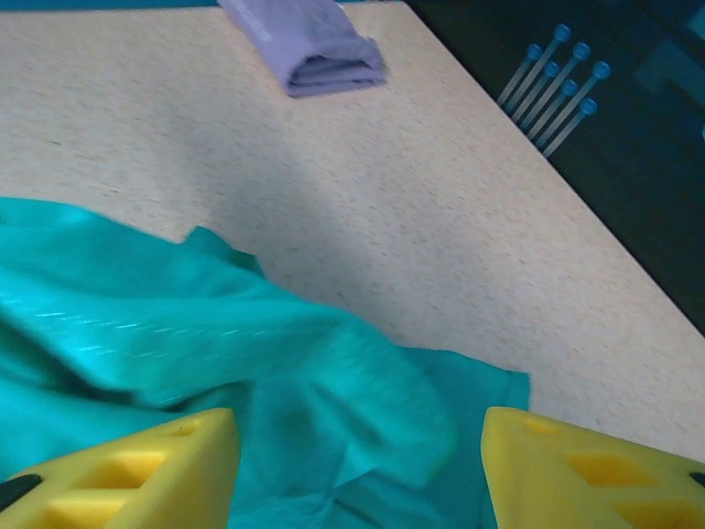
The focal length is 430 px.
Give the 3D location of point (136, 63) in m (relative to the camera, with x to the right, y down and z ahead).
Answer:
(-0.248, -0.234, 0.486)

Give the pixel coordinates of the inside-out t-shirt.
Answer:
(220,331)

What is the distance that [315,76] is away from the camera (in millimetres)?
527

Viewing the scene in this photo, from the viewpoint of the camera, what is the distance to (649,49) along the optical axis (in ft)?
1.54

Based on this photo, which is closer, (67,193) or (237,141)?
(67,193)

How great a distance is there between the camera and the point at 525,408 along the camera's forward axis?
37.9 centimetres

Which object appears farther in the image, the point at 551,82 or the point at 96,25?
the point at 551,82

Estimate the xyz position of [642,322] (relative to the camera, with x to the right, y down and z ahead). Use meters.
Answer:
(0.332, 0.061, 0.491)

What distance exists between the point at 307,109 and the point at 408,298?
267 millimetres

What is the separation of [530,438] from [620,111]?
570 mm

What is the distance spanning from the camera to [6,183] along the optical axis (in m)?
0.37

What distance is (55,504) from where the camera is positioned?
0.06m

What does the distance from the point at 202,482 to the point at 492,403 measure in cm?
35.0

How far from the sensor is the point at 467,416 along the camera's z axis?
36.8 cm

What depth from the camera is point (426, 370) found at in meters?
0.37

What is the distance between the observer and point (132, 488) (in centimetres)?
7.3

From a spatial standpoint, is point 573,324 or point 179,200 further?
point 573,324

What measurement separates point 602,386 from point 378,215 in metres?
0.29
